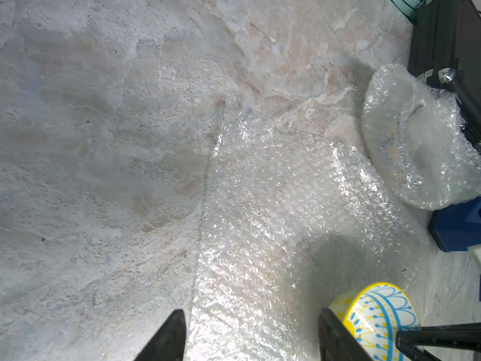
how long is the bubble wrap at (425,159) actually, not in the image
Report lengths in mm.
Measured along its longest side, the bubble wrap at (425,159) is about 172 millimeters.
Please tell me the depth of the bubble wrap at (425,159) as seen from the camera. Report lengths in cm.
Looking through the camera, the bubble wrap at (425,159) is about 24.0 centimeters away.
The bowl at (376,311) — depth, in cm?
Looking through the camera, the bowl at (376,311) is about 24.0 centimeters away.
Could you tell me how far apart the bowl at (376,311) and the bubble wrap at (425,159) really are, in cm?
The distance from the bowl at (376,311) to the bubble wrap at (425,159) is 16.7 centimeters.
